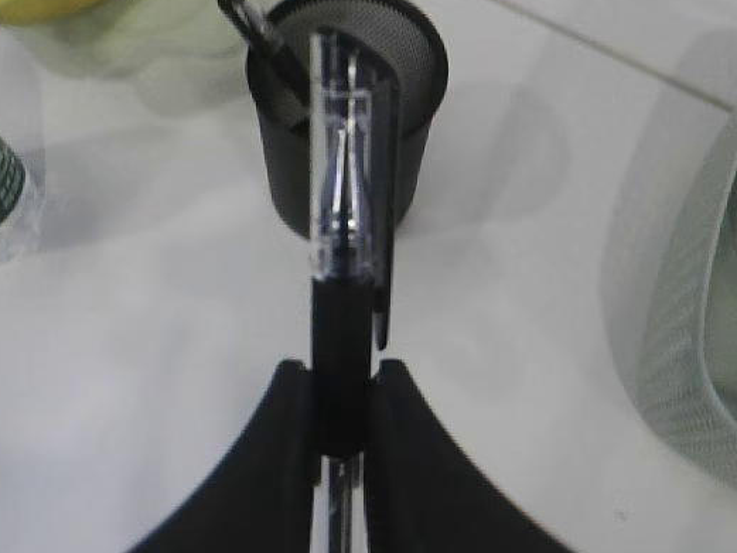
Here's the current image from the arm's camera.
A string stretched from the pen at (344, 163) to pixel (604, 481) would measure 27.3 cm.
The range from the camera to the pen at (344, 163) is 10.3 cm.
Looking through the camera, pixel (406, 234) is about 36.6 cm away.
